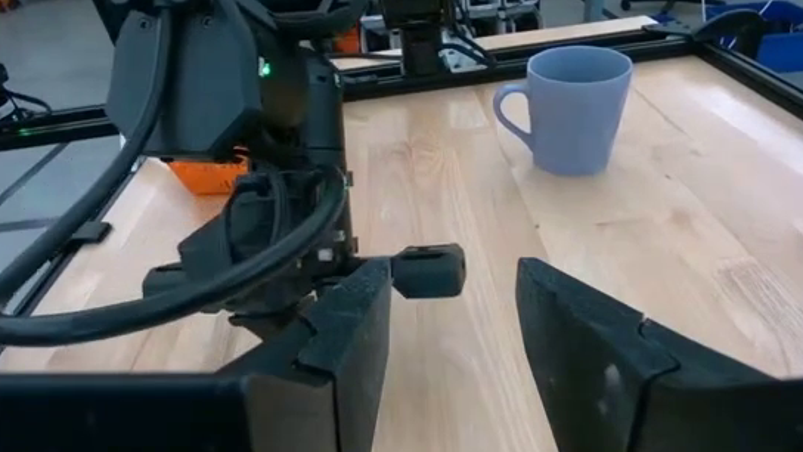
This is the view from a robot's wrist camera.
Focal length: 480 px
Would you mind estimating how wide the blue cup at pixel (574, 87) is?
10.7 centimetres
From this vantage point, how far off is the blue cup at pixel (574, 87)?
38.6 centimetres
